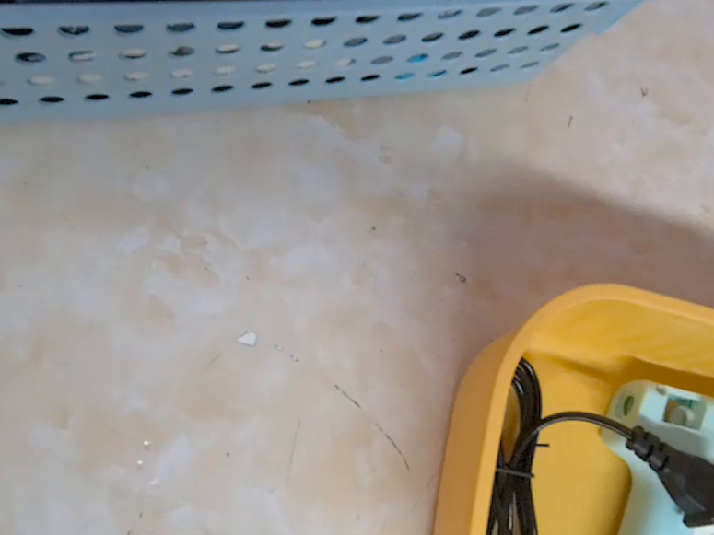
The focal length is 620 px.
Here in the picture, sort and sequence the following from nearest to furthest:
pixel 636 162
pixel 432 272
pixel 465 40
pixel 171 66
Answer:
pixel 171 66
pixel 465 40
pixel 432 272
pixel 636 162

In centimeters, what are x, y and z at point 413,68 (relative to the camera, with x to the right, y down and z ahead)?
(2.3, -7.2, 26.1)

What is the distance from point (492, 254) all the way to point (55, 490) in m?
0.203

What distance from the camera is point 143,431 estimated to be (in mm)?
236

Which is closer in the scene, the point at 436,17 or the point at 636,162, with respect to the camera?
the point at 436,17

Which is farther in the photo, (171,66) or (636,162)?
(636,162)

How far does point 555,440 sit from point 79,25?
0.234 m

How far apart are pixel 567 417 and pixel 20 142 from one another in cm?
24.5

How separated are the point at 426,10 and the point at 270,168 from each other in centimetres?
9.2

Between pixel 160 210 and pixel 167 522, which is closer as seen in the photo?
pixel 167 522

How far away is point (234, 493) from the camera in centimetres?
23.9

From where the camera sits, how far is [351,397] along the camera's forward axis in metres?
0.259

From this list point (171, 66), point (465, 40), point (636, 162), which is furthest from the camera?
point (636, 162)

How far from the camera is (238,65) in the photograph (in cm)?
23.0

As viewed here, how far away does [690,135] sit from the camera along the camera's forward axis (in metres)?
0.329

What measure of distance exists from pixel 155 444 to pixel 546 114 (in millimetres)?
227

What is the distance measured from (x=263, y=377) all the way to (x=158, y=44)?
0.118 meters

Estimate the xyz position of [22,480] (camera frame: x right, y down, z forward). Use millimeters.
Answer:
(-123, 74, 222)

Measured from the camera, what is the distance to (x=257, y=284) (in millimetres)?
258

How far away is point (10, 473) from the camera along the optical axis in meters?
0.222

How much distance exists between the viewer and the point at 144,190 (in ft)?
0.833

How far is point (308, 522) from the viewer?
0.244m

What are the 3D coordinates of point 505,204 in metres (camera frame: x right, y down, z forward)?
(0.069, -0.025, 0.294)
